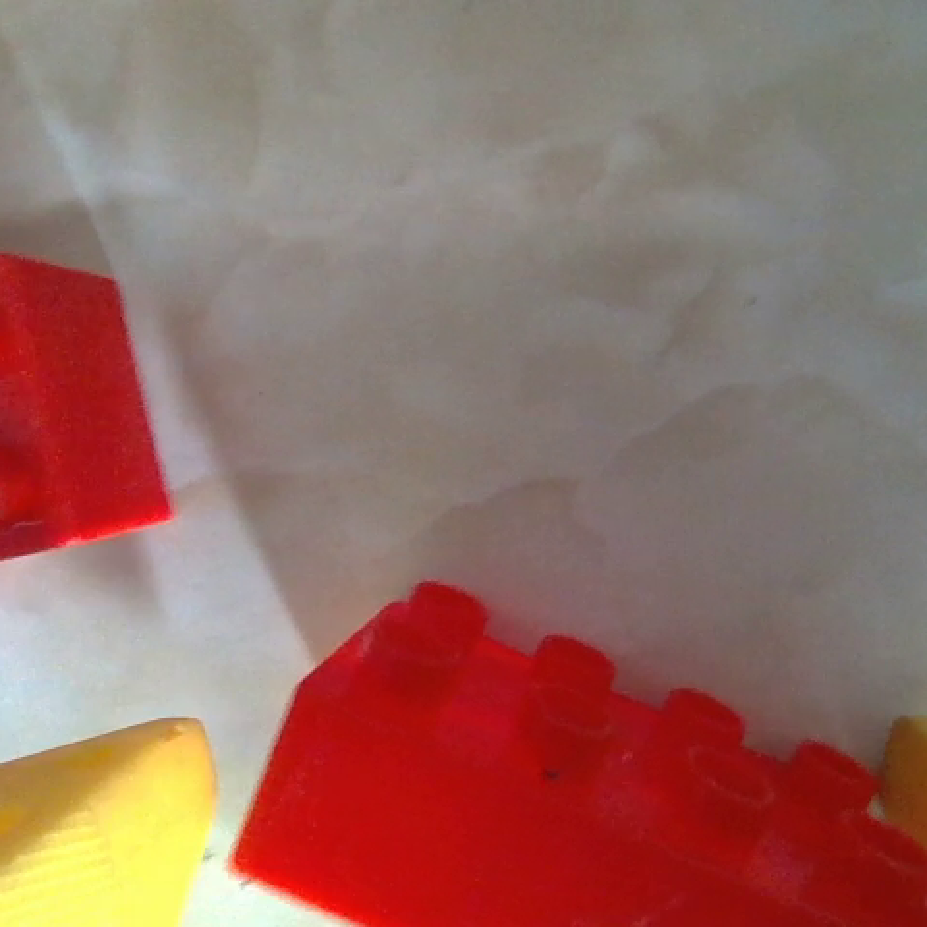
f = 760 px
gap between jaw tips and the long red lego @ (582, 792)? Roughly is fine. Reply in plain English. The straight-line distance between the gripper tips and the long red lego @ (582, 792) is 2 cm.
